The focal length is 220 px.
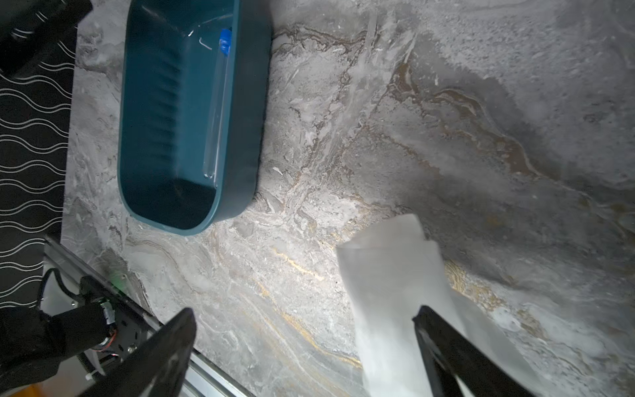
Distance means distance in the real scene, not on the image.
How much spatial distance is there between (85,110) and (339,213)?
1.745 feet

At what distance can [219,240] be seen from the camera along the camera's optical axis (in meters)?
0.28

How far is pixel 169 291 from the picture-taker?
319 millimetres

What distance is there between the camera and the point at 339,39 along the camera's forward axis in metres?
0.21

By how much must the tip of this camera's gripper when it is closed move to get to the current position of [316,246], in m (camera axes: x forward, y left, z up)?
(0.125, -0.008, 0.003)

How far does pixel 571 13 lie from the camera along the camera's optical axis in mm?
143

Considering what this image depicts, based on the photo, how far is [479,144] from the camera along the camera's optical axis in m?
0.16

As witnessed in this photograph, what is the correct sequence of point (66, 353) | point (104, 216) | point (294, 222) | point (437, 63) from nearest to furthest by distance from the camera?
point (437, 63)
point (294, 222)
point (66, 353)
point (104, 216)

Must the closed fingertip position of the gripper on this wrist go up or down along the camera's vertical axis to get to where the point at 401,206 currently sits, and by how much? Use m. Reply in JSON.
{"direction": "up", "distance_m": 0.041}

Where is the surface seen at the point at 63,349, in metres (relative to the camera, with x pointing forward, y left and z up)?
(0.307, 0.338, -0.200)

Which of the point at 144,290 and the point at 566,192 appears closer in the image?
the point at 566,192

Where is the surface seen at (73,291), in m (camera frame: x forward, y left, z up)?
(0.441, 0.467, -0.181)

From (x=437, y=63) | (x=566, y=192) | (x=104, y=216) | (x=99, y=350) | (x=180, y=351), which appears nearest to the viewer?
(x=180, y=351)

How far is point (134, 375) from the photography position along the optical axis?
6.4 cm

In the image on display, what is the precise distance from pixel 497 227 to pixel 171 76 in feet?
1.22

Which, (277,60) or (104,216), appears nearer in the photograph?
(277,60)

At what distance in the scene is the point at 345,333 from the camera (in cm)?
20.8

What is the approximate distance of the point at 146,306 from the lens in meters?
0.34

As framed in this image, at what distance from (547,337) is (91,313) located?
0.54 m

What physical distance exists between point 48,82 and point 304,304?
66.8 centimetres

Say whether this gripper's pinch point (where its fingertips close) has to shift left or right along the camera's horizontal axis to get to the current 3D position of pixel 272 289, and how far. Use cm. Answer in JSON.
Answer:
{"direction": "left", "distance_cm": 4.0}

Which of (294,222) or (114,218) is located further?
(114,218)

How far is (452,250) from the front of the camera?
17.1 cm

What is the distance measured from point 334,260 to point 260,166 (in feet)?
0.41

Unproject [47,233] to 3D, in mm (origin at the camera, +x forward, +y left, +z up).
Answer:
(502, 590, -82)

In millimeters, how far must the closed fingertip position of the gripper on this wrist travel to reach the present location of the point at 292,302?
149

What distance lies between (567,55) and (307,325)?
0.28 meters
